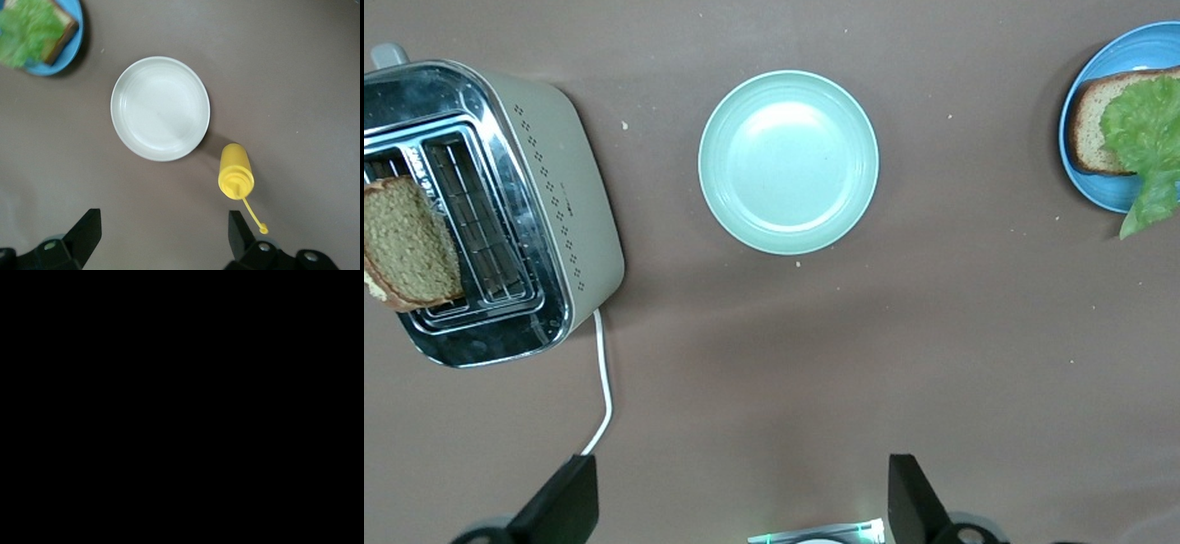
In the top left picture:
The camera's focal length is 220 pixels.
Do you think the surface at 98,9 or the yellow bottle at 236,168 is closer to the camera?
The yellow bottle at 236,168
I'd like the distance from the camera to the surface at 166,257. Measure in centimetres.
Approximately 51.5 centimetres
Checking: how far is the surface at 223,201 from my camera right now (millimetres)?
Approximately 452 millimetres
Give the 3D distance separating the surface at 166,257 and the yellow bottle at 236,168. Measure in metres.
Approximately 0.348 metres
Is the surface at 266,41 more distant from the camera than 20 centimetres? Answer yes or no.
Yes
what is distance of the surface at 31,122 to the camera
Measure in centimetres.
Approximately 51.4 centimetres
